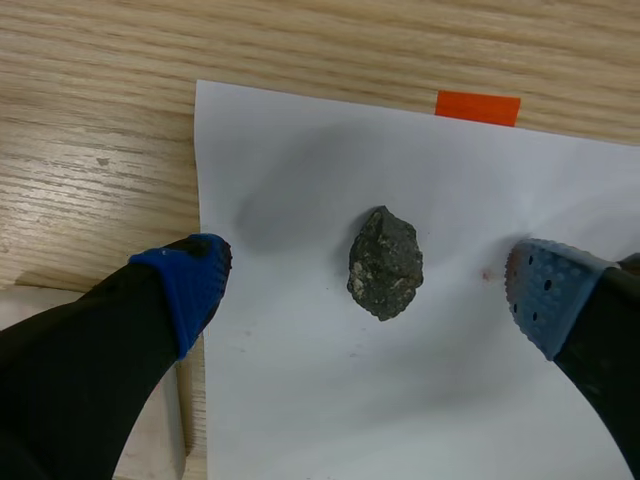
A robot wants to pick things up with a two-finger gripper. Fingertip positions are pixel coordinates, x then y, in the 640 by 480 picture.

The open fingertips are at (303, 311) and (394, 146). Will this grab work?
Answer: No

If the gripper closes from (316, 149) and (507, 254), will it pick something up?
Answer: No

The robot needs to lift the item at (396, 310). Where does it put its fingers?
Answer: [[317, 226], [443, 285]]

